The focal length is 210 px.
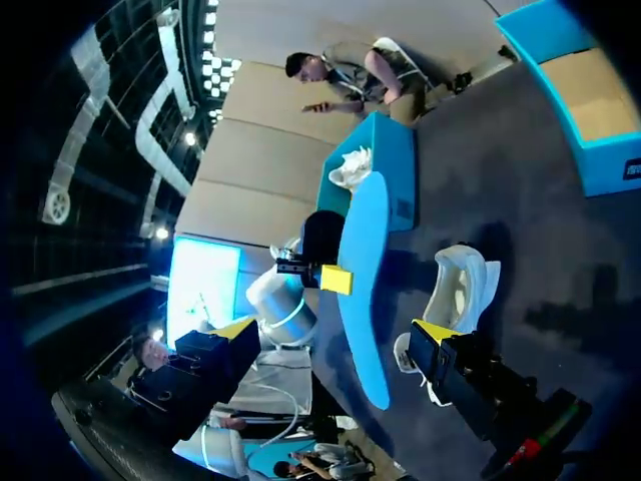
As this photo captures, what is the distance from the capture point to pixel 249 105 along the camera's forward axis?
77.33 inches

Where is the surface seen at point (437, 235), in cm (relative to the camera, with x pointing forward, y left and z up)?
(42.7, -22.5, 2.3)

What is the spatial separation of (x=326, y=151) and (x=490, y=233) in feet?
8.14

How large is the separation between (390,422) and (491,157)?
0.67 m

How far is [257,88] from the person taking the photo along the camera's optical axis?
1.90 metres

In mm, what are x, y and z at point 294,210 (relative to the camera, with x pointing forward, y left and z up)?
(2257, 438, 387)

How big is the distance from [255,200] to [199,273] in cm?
95.0

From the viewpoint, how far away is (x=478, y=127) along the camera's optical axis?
0.33 metres

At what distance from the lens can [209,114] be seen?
4.15 metres

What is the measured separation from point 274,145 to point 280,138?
0.12 m

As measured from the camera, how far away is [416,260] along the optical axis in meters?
0.47

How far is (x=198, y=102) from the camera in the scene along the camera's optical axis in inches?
152.37

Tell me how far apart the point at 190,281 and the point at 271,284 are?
5.168 feet

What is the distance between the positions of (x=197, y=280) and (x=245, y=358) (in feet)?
6.11

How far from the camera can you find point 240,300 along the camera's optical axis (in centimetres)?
176.0

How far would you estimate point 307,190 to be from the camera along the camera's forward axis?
2372 millimetres

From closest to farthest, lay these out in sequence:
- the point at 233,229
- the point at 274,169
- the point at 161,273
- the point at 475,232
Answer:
the point at 475,232 < the point at 233,229 < the point at 274,169 < the point at 161,273

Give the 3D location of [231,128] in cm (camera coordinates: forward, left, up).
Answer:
(197.6, 120.8, 137.6)

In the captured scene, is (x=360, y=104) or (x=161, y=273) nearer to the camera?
(x=360, y=104)

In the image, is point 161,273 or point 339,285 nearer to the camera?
point 339,285

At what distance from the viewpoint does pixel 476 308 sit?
10.06 inches

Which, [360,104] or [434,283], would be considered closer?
[434,283]

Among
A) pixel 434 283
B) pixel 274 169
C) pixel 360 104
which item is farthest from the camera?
pixel 274 169
